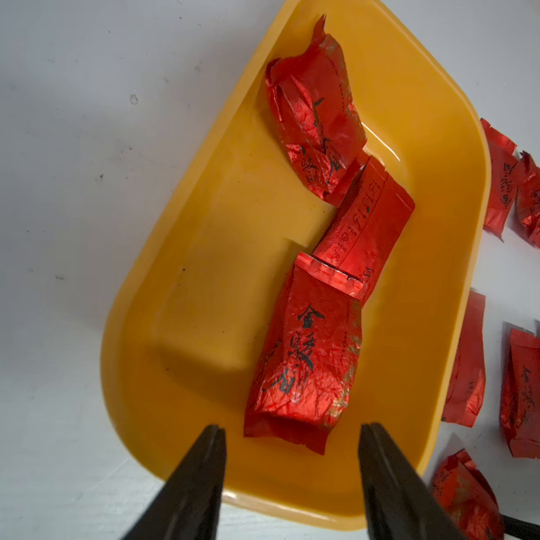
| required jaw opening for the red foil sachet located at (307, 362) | 2 inches |
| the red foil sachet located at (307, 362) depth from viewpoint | 7 inches |
